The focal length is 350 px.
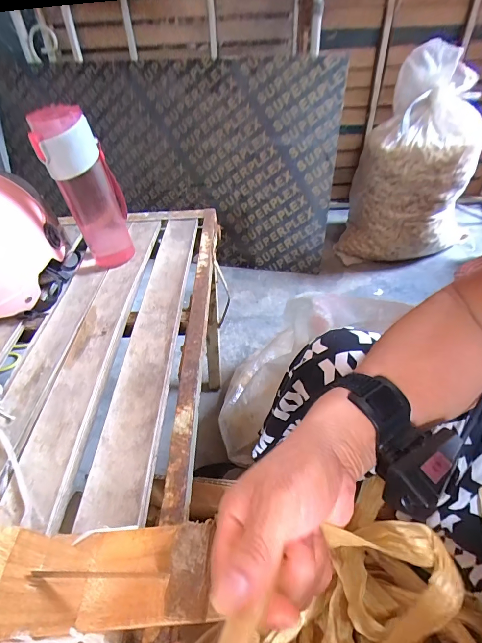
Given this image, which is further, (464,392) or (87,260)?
(87,260)

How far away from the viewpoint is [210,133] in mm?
1147

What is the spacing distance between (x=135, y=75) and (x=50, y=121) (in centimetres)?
86.3

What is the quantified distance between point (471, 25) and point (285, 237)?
142.9cm

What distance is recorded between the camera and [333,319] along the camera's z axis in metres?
0.71

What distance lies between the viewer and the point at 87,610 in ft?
0.78

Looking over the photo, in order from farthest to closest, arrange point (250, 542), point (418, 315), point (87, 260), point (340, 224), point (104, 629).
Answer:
1. point (340, 224)
2. point (87, 260)
3. point (418, 315)
4. point (104, 629)
5. point (250, 542)

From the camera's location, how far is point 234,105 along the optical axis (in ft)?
3.51

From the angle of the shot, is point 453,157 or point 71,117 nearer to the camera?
point 71,117

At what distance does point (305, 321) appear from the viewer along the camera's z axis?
762 millimetres

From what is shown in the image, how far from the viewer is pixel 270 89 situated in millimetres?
1036

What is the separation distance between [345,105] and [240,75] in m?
0.56

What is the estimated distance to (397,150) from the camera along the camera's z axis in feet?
3.64

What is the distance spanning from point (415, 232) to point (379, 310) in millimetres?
725

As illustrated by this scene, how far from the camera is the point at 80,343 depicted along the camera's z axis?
449 mm

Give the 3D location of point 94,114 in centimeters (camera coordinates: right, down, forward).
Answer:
(-53.2, -74.8, 125.1)

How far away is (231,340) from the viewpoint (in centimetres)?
100.2

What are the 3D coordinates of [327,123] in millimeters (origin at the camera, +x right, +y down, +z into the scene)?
(272, -619, 1081)

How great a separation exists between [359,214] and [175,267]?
3.146 feet

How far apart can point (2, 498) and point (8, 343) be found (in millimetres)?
219

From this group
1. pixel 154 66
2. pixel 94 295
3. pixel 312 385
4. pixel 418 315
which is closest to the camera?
pixel 418 315

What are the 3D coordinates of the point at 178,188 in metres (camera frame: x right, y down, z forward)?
(-0.228, -0.483, 1.258)

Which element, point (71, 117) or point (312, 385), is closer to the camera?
point (312, 385)
